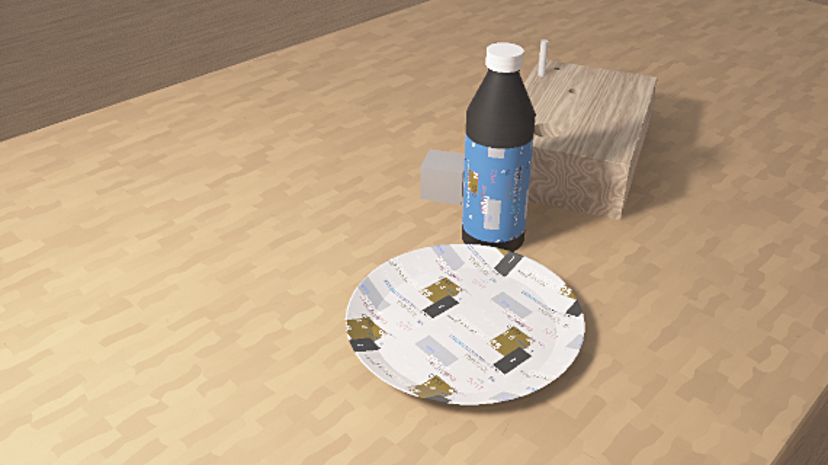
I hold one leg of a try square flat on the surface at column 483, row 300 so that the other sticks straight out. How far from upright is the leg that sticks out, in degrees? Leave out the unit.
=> 0
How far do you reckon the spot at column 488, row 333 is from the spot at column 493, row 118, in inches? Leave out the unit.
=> 6.9
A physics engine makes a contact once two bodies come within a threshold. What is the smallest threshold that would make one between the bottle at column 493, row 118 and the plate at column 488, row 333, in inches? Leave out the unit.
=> 0.2
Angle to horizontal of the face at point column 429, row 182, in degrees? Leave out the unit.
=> 90
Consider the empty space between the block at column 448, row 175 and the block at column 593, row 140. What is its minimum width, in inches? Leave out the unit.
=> 0.7
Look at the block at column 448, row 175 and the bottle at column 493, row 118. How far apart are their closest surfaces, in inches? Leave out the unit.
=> 1.2
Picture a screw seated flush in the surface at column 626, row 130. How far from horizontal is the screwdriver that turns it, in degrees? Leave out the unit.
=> 90
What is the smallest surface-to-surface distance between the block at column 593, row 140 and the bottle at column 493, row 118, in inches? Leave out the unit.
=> 1.7
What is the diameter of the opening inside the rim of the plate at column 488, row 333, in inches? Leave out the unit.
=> 7.4
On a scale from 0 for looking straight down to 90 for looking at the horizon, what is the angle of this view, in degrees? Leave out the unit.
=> 55
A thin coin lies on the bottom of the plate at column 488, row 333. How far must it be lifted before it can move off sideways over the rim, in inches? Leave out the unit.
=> 0.4
